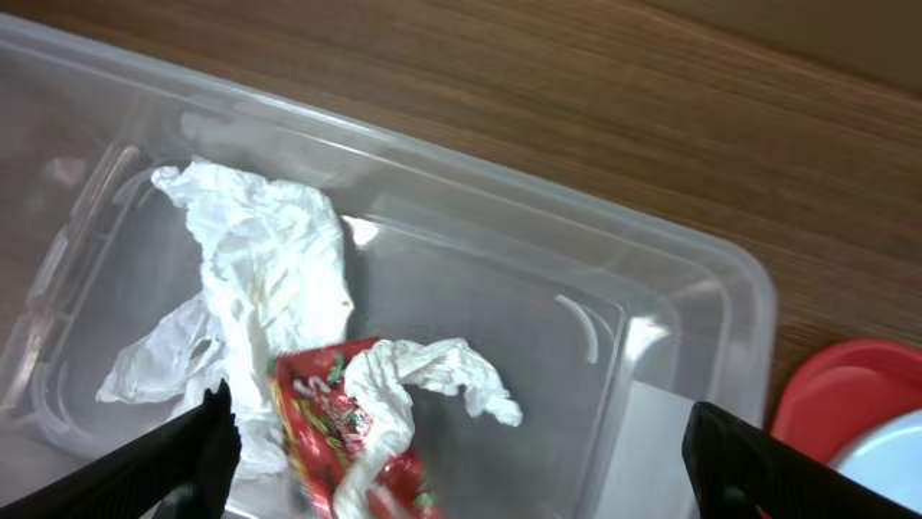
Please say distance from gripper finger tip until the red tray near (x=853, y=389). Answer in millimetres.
approx. 246 millimetres
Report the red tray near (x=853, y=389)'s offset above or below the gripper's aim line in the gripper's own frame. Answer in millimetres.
90 millimetres down
